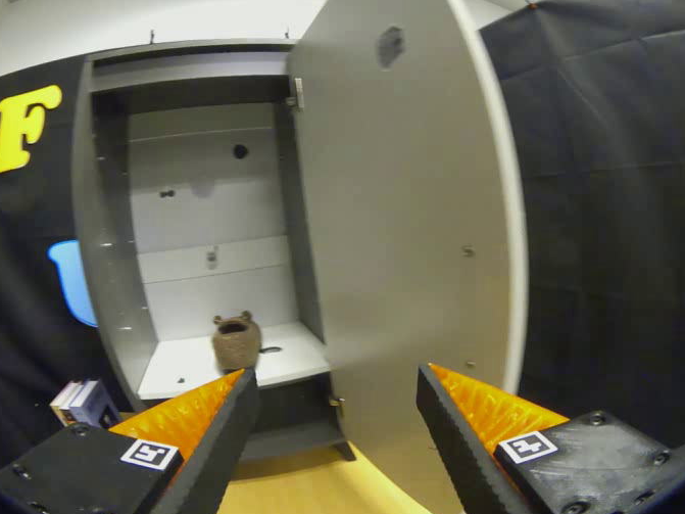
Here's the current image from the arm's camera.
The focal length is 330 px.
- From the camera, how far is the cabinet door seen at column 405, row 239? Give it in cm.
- 27.8 cm
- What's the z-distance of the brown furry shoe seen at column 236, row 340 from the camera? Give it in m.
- 0.508 m
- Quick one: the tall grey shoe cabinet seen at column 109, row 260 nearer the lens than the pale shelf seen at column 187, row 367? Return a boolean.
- true
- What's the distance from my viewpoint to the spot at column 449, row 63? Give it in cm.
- 17.8 cm
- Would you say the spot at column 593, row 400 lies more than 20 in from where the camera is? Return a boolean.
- true
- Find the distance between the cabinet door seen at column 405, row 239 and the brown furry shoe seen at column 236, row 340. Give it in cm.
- 36.4 cm
